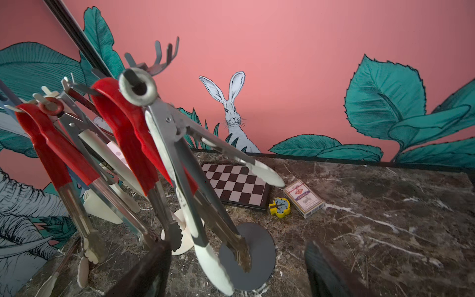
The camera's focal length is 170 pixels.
Jaw opening for the card box? (in centimeters)

6.4 cm

Camera-to-yellow toy range? (in centimeters)

44.9 cm

How far away from the viewer does the card box sit? (in centimeters)

44.3 cm

The yellow toy less wide than 9 cm? (Y/N)

Y

